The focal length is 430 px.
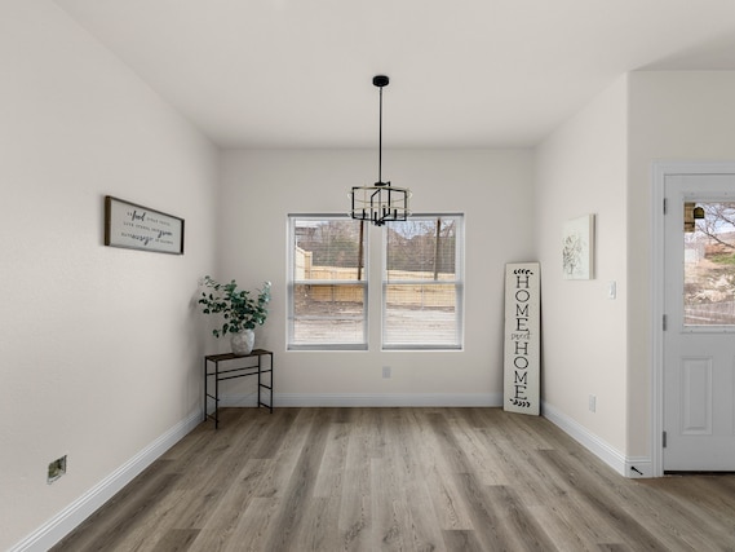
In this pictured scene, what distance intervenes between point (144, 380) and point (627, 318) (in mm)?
3500

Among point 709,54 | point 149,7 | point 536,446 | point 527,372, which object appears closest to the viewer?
point 149,7

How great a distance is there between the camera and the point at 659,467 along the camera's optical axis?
3.02 metres

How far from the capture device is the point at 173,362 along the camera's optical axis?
3575 millimetres

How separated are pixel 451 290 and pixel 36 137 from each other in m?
3.82

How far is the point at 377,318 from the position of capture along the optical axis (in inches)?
184

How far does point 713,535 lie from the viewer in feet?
7.64

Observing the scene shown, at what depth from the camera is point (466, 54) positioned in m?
2.74

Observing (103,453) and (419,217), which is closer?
(103,453)

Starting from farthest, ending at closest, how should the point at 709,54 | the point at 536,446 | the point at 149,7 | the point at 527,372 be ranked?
1. the point at 527,372
2. the point at 536,446
3. the point at 709,54
4. the point at 149,7

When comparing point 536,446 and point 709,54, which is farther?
point 536,446

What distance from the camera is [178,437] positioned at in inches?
144

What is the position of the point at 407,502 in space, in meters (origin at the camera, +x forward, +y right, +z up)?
(2.65, 0.25, -1.41)

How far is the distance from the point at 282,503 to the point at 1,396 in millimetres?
1591

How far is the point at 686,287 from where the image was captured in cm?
306

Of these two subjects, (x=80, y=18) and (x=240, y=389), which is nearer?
(x=80, y=18)

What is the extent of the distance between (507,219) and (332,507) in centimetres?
339

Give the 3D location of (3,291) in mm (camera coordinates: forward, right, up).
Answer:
(1887, -1637, -69)

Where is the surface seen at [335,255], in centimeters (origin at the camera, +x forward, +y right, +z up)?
(474, -36, 23)

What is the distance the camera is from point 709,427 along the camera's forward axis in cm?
304

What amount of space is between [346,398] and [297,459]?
1.37 metres

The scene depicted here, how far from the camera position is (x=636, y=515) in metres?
2.52

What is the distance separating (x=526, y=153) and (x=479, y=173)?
1.84 feet
